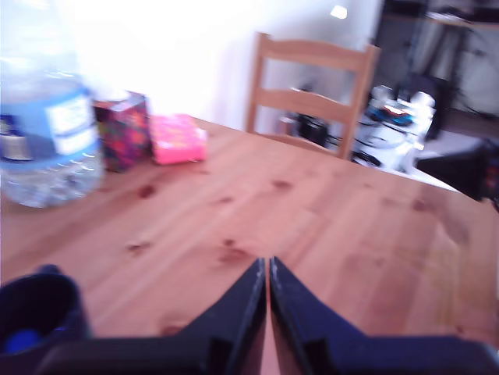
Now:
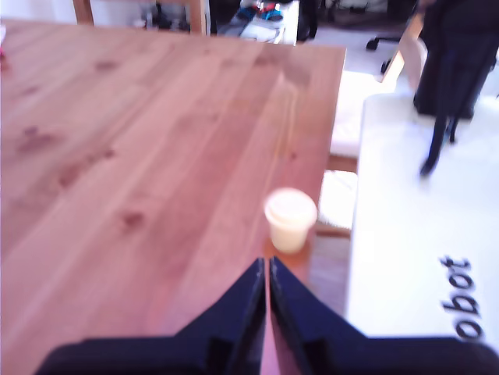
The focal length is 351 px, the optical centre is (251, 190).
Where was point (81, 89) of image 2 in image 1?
[264, 206]
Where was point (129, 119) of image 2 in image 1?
[305, 248]
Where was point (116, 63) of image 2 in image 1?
[290, 184]
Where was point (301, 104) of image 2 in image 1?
[463, 266]
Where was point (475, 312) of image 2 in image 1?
out of view
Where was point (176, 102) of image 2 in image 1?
[343, 238]
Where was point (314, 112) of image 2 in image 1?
[477, 280]
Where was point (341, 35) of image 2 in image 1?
[467, 138]
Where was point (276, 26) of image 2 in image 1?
[405, 130]
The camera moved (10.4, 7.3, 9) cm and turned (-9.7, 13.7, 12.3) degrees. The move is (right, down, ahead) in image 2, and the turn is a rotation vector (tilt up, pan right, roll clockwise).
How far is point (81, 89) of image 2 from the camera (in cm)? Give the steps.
Match in image 1: (264, 206)
Lens distortion: small
Corrected for the turn = (264, 206) rotated by (9.7, -13.7, -12.3) degrees = (176, 152)
Disparity in x = 176 - 81 = 95 px
Pixels from centre = 176 - 251 = -75 px
Depth = (focal length * move right - pixels from centre * move ahead) / disparity = (351 * 10.4 - (-75) * 9) / 95 = (3650.4 - (-675)) / 95 = 4325.4 / 95 = 45.5 cm
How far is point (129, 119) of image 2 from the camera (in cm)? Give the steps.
Match in image 1: (305, 248)
Lens distortion: small
Corrected for the turn = (305, 248) rotated by (9.7, -13.7, -12.3) degrees = (225, 184)
Disparity in x = 225 - 129 = 96 px
Pixels from centre = 225 - 251 = -26 px
Depth = (focal length * move right - pixels from centre * move ahead) / disparity = (351 * 10.4 - (-26) * 9) / 96 = (3650.4 - (-234)) / 96 = 3884.4 / 96 = 40.5 cm
